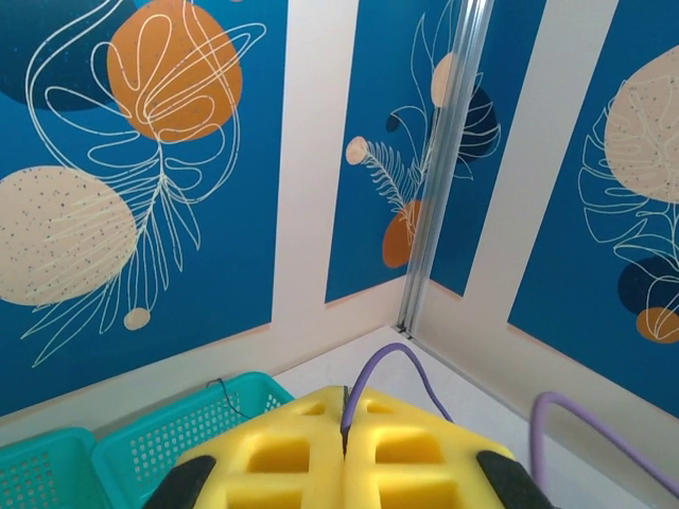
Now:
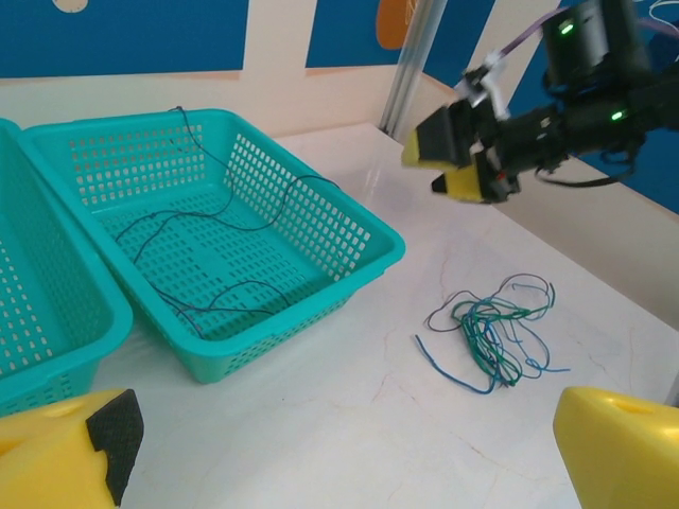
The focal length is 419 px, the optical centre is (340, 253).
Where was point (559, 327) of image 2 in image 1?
out of view
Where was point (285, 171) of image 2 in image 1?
hidden
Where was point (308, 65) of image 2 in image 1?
[326, 301]
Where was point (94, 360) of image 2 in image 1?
out of view
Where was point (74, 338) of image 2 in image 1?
out of view
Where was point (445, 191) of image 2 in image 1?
hidden
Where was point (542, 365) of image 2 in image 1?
out of view
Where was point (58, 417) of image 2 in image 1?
on the gripper
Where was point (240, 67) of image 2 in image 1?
[269, 320]
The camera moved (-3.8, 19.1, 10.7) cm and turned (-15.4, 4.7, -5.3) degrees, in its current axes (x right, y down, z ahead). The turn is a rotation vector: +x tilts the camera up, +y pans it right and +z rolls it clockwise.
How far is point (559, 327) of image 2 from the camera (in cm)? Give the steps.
In image 1: out of view, so can't triangulate
Depth by eye ≈ 56.1 cm
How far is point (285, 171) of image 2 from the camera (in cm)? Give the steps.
In image 1: hidden, so can't triangulate
Depth by eye ≈ 52.4 cm
